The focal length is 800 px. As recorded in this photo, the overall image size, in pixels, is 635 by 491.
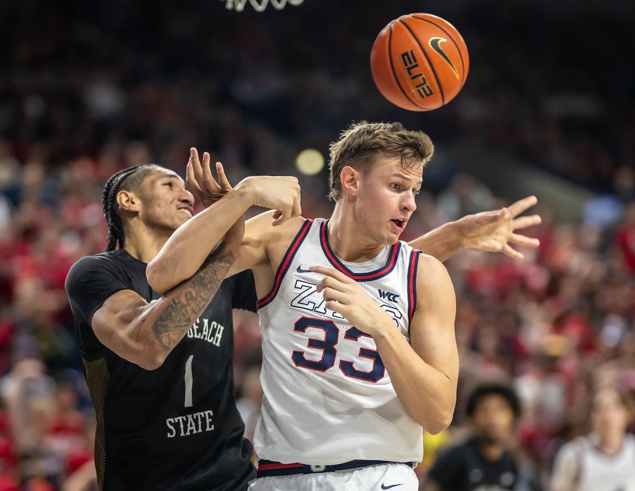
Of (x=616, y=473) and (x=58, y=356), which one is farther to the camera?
(x=58, y=356)

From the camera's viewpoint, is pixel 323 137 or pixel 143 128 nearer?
pixel 143 128

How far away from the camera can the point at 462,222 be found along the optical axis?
3.99m

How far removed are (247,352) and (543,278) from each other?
188 inches

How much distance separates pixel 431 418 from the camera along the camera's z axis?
9.61 feet

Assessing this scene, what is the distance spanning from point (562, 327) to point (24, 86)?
8.38 meters

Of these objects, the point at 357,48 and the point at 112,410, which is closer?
the point at 112,410

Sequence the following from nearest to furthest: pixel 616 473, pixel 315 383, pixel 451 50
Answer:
pixel 315 383 < pixel 451 50 < pixel 616 473

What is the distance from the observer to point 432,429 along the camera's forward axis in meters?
2.99

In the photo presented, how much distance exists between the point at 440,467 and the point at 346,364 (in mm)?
2469

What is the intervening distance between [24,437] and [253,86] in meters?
10.4

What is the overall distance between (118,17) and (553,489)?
506 inches

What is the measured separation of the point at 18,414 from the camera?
248 inches

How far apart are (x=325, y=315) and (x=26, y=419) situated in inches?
159

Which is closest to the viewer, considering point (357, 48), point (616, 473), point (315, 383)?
point (315, 383)

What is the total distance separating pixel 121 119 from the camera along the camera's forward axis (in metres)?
12.3

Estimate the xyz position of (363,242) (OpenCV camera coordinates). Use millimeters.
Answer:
(188, -12, 3254)

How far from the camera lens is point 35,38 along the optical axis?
13.6 metres

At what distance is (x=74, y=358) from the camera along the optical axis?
293 inches

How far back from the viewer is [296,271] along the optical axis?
3209 millimetres

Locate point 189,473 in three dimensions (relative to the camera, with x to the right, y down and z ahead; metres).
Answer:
(-0.56, 0.99, 3.48)

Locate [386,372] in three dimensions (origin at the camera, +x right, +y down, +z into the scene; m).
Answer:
(0.27, 0.49, 3.11)

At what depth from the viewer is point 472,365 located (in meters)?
7.93
